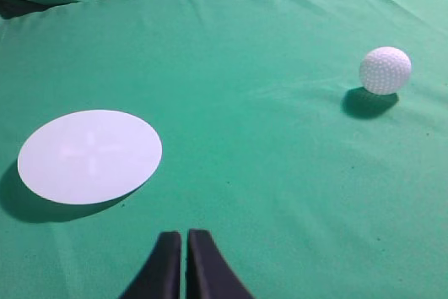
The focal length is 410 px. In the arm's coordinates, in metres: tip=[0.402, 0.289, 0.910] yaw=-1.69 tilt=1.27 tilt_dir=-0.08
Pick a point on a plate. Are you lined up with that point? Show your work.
Plate: pixel (89, 157)
Where the gripper would land if lowered vertically: below the image
Gap right in the image ~ -0.094 m
Gap up in the image ~ 0.195 m
Image right, in the arm's axes = (cos(yaw), sin(yaw)) = (cos(-1.69), sin(-1.69)) = (-0.119, -0.993)
Image up, in the arm's axes = (-sin(yaw), cos(yaw)) = (0.993, -0.119)
Move = gap right * image right + gap up * image up = -0.094 * (-0.119, -0.993) + 0.195 * (0.993, -0.119) = (0.205, 0.070) m
Goal = tip + move = (0.402, 0.289) + (0.205, 0.070) = (0.607, 0.359) m
Distance to move = sqrt(0.205**2 + 0.070**2) = 0.217 m
Lined up (within 0.02 m)? 0.217 >= 0.02, so no
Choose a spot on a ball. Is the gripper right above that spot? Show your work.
Ball: pixel (385, 71)
Where the gripper would land if lowered vertically: below the image
Gap right in the image ~ 0.156 m
Gap up in the image ~ 0.237 m
Image right, in the arm's axes = (cos(yaw), sin(yaw)) = (cos(-1.69), sin(-1.69)) = (-0.119, -0.993)
Image up, in the arm's axes = (-sin(yaw), cos(yaw)) = (0.993, -0.119)
Move = gap right * image right + gap up * image up = 0.156 * (-0.119, -0.993) + 0.237 * (0.993, -0.119) = (0.217, -0.183) m
Goal = tip + move = (0.402, 0.289) + (0.217, -0.183) = (0.619, 0.106) m
Distance to move = sqrt(0.217**2 + (-0.183)**2) = 0.284 m
Lined up (within 0.02 m)? 0.284 >= 0.02, so no
